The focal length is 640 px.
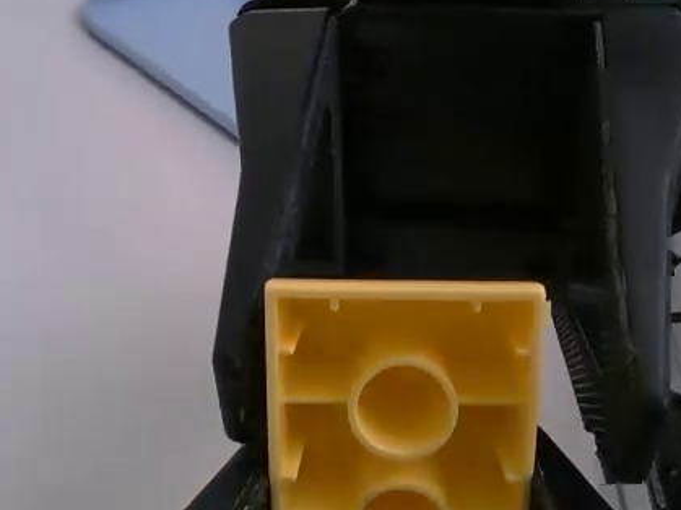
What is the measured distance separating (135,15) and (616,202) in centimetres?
54.1

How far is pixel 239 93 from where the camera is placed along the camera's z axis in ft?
0.368

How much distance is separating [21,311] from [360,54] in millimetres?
235

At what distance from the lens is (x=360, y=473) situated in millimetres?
81

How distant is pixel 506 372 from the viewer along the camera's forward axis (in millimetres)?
78

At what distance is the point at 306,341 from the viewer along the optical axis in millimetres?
80

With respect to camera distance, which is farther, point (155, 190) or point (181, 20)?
point (181, 20)

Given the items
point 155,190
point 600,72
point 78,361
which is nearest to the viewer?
point 600,72

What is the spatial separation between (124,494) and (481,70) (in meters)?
0.227

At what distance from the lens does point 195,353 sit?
1.115 ft

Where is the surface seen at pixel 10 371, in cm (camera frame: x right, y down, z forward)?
(-13.7, 4.8, 27.7)

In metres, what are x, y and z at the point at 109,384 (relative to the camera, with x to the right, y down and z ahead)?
(-0.104, 0.058, 0.298)

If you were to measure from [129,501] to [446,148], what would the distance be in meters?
0.208

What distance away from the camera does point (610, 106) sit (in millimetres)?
102

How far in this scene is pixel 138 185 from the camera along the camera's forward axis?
1.336 feet

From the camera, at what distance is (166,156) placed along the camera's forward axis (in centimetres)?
44.4

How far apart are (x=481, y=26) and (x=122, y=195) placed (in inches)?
12.34

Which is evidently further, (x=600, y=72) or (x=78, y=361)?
(x=78, y=361)

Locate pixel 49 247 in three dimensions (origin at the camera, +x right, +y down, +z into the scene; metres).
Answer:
(-0.147, -0.004, 0.333)

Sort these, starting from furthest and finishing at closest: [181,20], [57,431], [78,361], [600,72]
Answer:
[181,20] → [78,361] → [57,431] → [600,72]

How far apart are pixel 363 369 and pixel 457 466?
0.059ft

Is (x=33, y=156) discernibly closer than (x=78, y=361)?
No

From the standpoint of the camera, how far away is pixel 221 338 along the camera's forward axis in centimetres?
8.3
